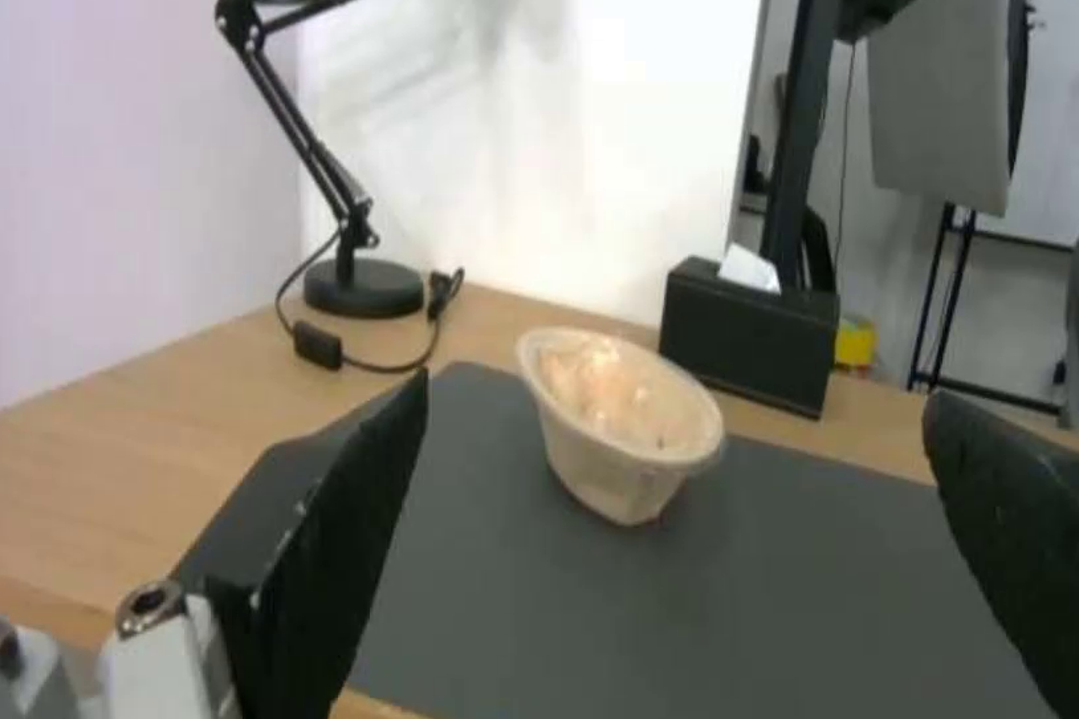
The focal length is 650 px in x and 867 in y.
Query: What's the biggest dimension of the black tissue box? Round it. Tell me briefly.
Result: Lengthwise, the black tissue box comes in at around 0.19m.
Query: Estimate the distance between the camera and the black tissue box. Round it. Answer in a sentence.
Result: By my estimate, the black tissue box is 0.74m from the camera.
